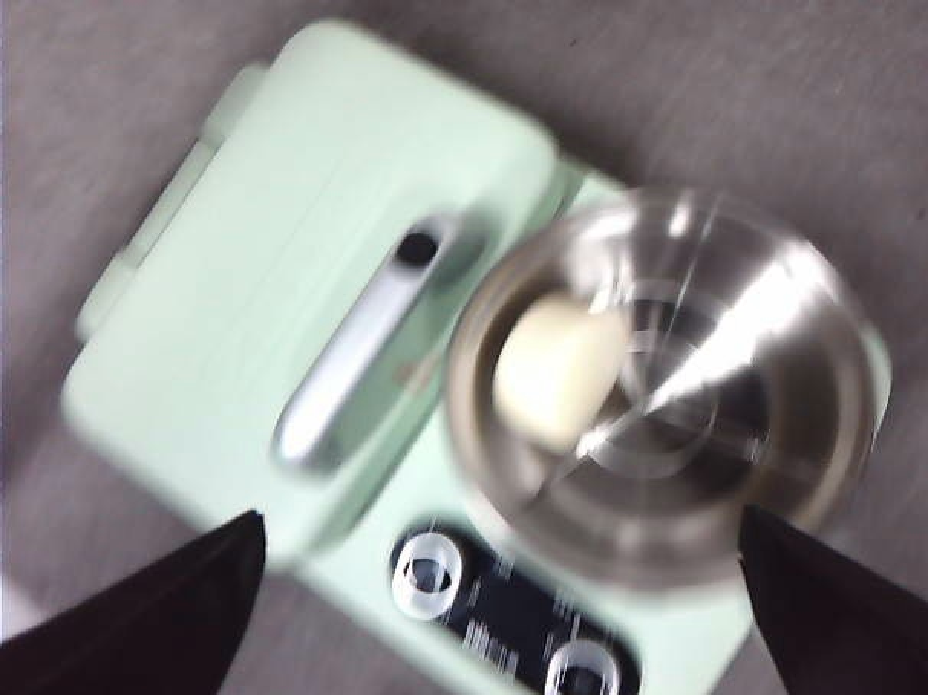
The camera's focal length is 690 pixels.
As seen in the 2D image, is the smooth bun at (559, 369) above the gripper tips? yes
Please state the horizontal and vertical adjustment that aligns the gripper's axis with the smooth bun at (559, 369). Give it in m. 0.021 m right; 0.022 m down
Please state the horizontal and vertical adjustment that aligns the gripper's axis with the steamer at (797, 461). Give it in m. 0.110 m right; 0.056 m down
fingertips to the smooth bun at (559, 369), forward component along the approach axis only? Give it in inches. 5.3 in
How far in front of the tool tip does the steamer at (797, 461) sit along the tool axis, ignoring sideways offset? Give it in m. 0.126 m
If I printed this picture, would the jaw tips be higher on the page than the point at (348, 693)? yes
